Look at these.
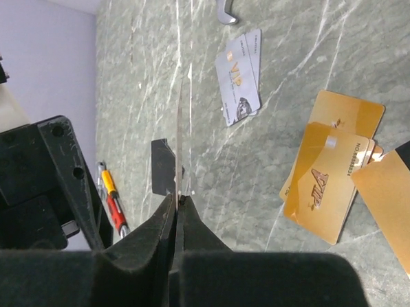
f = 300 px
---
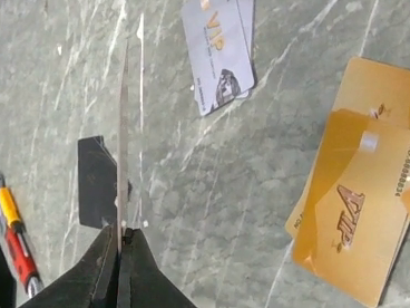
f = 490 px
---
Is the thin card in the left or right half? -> Right.
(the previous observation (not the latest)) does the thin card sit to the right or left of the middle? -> Right.
